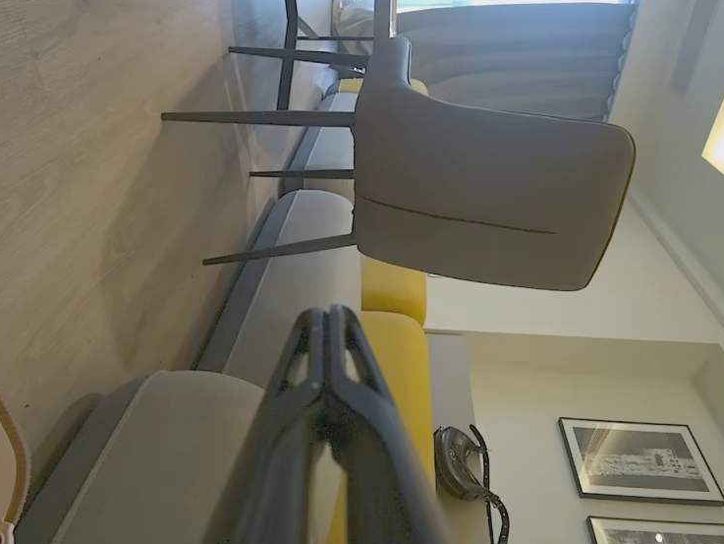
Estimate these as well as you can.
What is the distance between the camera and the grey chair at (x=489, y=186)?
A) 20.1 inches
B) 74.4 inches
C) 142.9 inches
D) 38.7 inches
D
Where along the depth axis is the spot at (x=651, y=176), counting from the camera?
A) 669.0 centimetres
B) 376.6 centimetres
B
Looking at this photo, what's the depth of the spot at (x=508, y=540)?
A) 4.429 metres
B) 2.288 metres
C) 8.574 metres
B
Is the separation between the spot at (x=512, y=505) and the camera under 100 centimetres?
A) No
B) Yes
A
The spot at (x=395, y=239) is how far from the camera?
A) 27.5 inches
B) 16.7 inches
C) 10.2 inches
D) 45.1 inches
D
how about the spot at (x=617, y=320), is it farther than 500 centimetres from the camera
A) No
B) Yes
A
